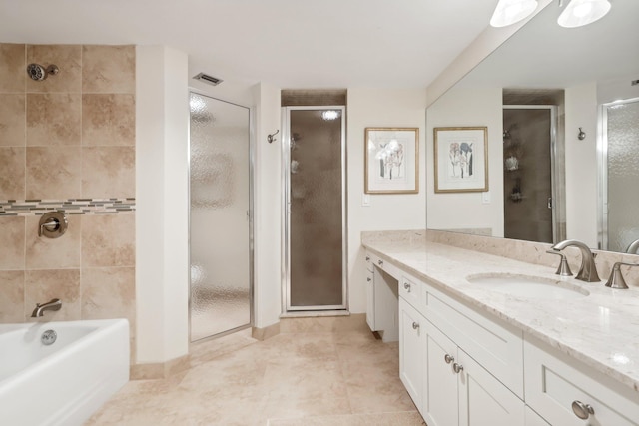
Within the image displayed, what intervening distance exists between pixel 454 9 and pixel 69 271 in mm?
3008

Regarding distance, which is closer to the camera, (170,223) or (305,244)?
(170,223)

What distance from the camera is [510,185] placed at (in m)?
1.68

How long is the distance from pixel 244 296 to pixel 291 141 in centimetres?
156

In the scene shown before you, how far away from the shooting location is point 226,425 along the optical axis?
4.93 ft

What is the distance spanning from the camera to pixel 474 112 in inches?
78.2

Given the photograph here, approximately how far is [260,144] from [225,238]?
92 cm

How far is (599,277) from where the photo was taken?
1.15 m

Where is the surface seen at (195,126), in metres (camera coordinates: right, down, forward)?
(-1.04, -0.73, 2.32)

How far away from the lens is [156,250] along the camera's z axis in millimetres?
1980

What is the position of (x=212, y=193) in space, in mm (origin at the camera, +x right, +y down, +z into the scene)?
(-945, -176, 2434)

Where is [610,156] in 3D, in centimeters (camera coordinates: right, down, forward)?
(116, -23, 110)

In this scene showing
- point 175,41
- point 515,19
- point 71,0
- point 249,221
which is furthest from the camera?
point 249,221

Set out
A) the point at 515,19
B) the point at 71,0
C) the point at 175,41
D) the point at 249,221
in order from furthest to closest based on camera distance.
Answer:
1. the point at 249,221
2. the point at 175,41
3. the point at 71,0
4. the point at 515,19

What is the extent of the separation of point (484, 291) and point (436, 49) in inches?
71.6

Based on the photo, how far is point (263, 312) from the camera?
251cm

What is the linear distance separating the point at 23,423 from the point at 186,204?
136 cm

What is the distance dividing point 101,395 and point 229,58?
7.74 feet

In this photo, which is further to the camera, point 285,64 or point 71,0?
point 285,64

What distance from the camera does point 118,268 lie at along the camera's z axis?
196cm

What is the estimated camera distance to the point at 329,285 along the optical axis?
2730 millimetres

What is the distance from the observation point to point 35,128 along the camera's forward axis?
192cm
